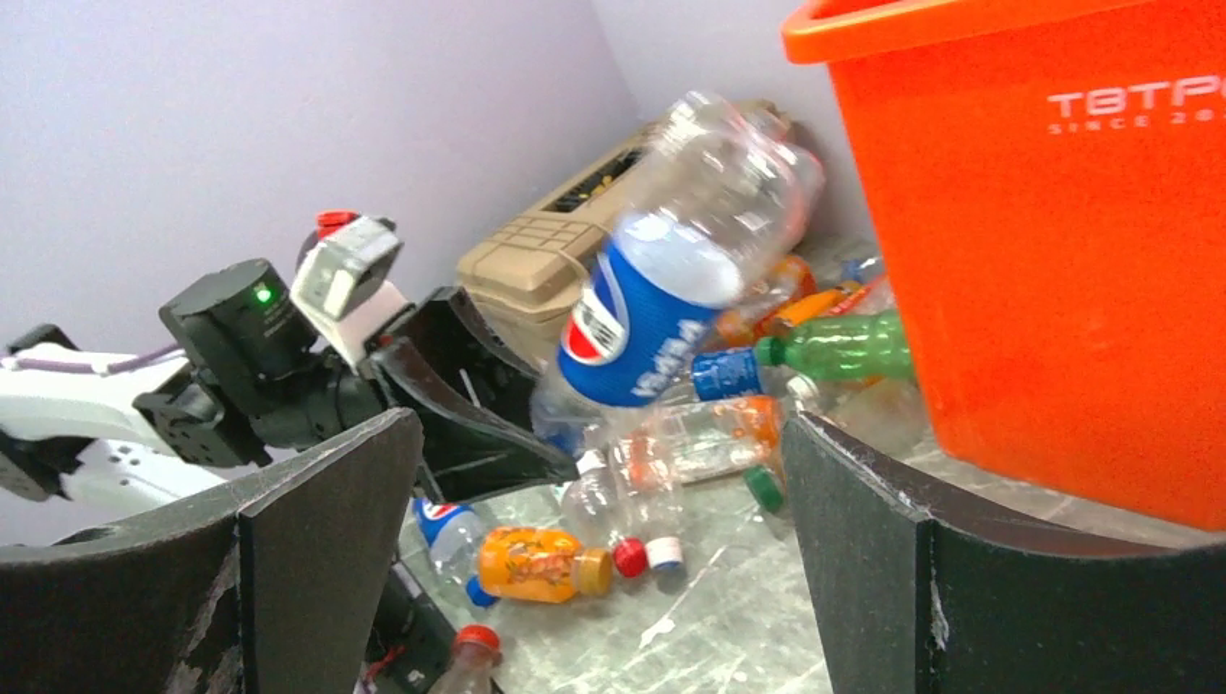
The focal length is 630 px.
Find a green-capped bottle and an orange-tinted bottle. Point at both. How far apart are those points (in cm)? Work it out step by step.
Green-capped bottle: at (849, 347), depth ≈ 56.7 cm
Orange-tinted bottle: at (538, 567), depth ≈ 55.7 cm
Difference in the image plane ≈ 34.1 cm
Depth difference = 56.7 - 55.7 = 1.0 cm
Total distance = √(difference in the image plane² + depth difference²) = √(34.1² + 1.0²) = 34.1 cm
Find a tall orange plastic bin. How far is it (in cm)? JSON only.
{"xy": [1035, 107], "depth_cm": 30.4}
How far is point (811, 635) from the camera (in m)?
0.469
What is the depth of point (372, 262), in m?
0.305
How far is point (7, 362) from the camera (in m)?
0.473
